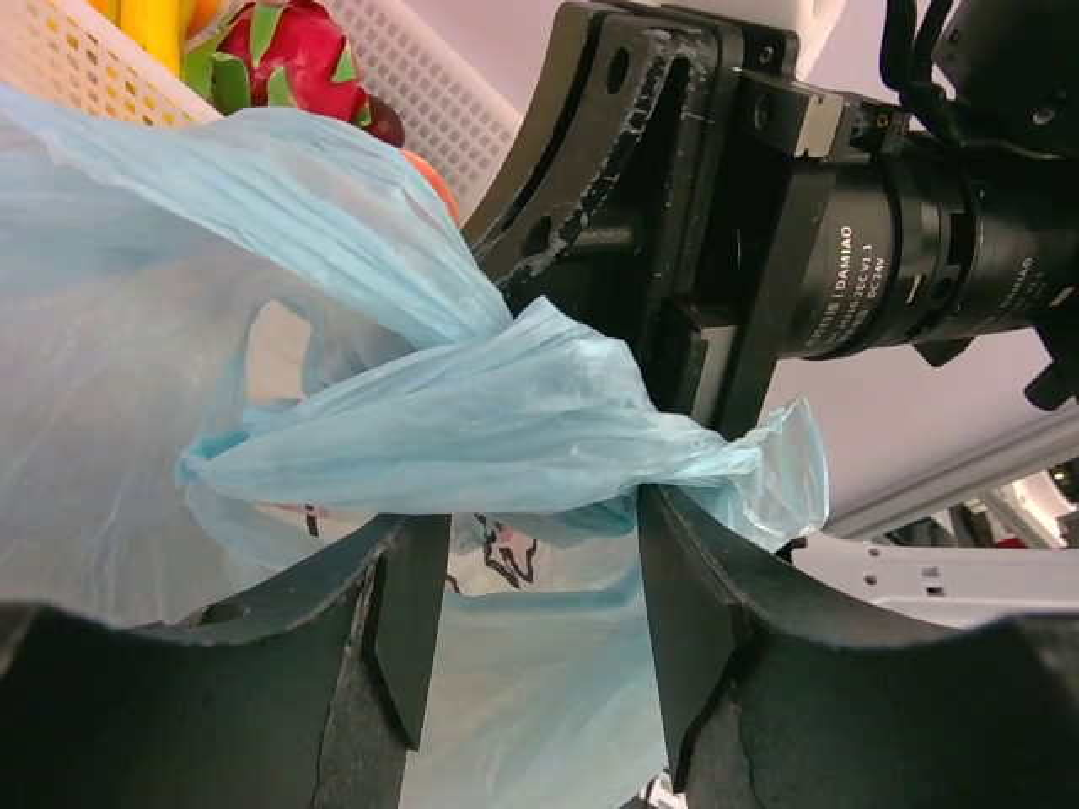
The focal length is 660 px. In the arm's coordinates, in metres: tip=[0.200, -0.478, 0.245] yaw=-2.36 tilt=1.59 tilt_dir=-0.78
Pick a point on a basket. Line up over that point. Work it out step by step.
Basket: pixel (64, 54)
Where the gripper would land: (541, 489)
Offset right in the image: about -0.188 m
Offset up in the image: about 0.264 m
Image right, in the arm's axes = (cos(yaw), sin(yaw)) = (cos(-2.36), sin(-2.36)) = (-0.710, -0.704)
Image up, in the arm's axes = (-sin(yaw), cos(yaw)) = (0.704, -0.710)
Move = offset right * image right + offset up * image up = -0.188 * (-0.710, -0.704) + 0.264 * (0.704, -0.710) = (0.319, -0.055) m
Goal = tip + move = (0.200, -0.478) + (0.319, -0.055) = (0.519, -0.533) m
Length of the move = sqrt(0.319^2 + (-0.055)^2) = 0.324 m
Lined up before moving (within 0.02 m)? 0.324 >= 0.02, so no
